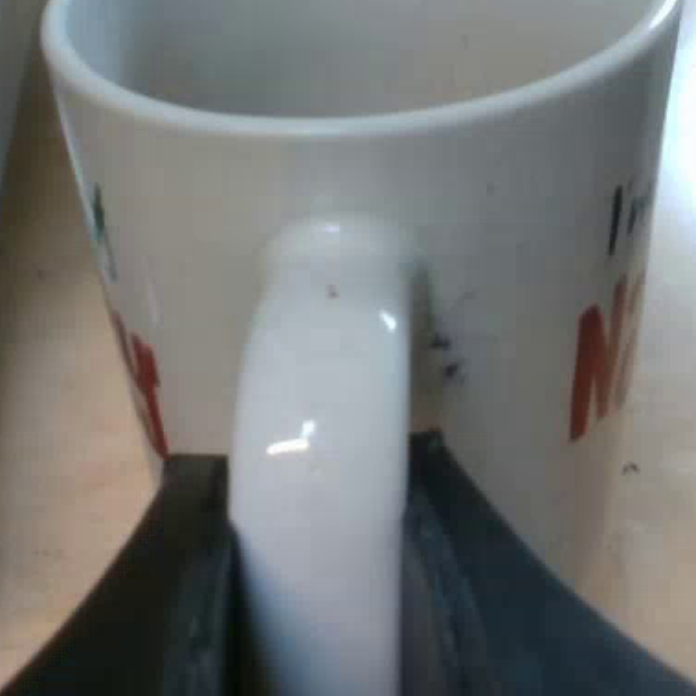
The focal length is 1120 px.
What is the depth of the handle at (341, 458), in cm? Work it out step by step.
True span ≈ 1.5 cm
Opposite edges: (232, 454), (406, 461)
Span in the image = √((406 − 232)² + (461 − 454)²) = 174 px
Depth = focal length × true span / span in the image = 1120 × 1.5 / 174 = 9.7 cm
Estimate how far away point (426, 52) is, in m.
0.189
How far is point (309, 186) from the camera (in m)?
0.123
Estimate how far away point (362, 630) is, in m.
0.096
